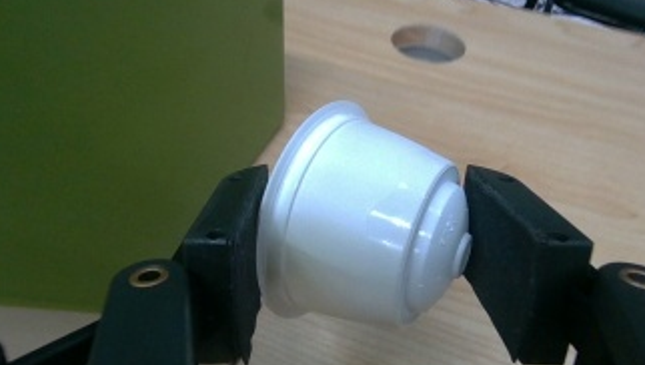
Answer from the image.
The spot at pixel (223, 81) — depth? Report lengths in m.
0.160 m.
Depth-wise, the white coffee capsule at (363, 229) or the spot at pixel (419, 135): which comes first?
The white coffee capsule at (363, 229).
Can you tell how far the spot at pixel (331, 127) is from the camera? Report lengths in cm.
9.6 cm.
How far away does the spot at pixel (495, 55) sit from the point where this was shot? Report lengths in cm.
29.2 cm.
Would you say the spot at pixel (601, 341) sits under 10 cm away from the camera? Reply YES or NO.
YES.
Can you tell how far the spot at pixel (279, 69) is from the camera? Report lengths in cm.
20.7 cm.
